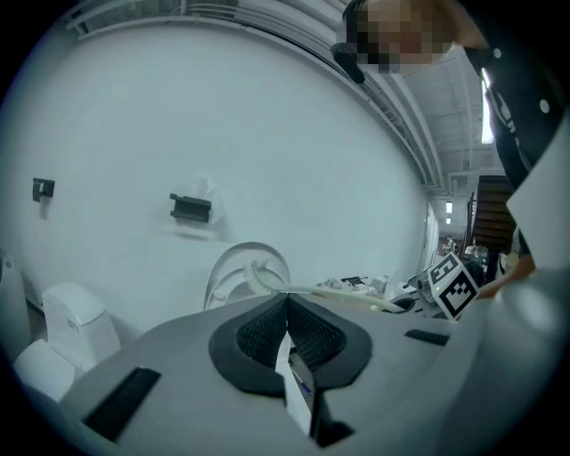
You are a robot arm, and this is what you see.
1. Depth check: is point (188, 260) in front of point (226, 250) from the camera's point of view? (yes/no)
no
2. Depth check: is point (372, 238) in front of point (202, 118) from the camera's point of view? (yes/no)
no
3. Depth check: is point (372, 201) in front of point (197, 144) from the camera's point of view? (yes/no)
no
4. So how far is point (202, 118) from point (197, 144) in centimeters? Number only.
15.2
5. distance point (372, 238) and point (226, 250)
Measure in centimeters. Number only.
125.1
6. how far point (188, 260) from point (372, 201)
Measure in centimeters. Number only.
147.2
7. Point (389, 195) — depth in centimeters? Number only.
130.5
